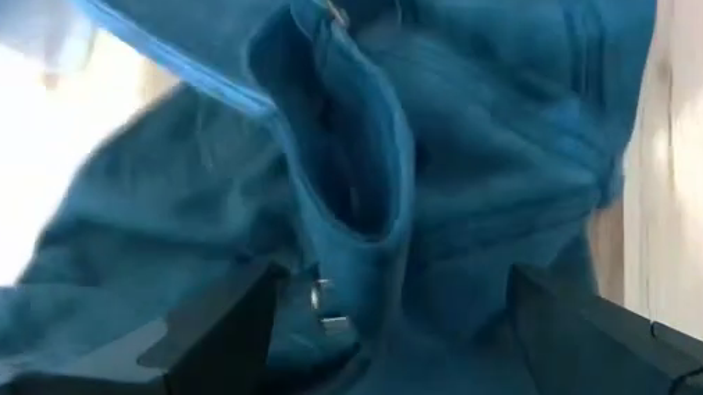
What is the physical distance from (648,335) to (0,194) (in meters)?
0.28

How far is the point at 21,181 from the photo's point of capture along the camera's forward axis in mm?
234

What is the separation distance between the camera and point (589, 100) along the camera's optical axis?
16.2 centimetres

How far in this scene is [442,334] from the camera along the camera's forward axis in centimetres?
13.5

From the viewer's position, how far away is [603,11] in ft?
0.54

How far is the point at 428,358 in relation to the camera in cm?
13.6

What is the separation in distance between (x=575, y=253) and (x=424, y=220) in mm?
59

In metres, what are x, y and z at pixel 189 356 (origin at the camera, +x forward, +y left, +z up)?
(0.061, 0.022, -0.022)

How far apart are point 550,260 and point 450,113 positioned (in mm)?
60

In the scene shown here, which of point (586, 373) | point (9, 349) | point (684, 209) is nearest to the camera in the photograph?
point (586, 373)

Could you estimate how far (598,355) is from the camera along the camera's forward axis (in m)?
0.07

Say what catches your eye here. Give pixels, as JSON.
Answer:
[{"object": "hat", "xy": [357, 162]}]

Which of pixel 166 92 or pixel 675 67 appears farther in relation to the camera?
pixel 166 92

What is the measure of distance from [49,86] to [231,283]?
21.7 centimetres

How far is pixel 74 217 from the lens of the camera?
0.18 meters

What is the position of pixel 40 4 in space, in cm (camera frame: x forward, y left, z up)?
(22.2, 15.1, 9.4)

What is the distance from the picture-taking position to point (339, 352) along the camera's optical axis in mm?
145

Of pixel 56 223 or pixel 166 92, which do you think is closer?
pixel 56 223
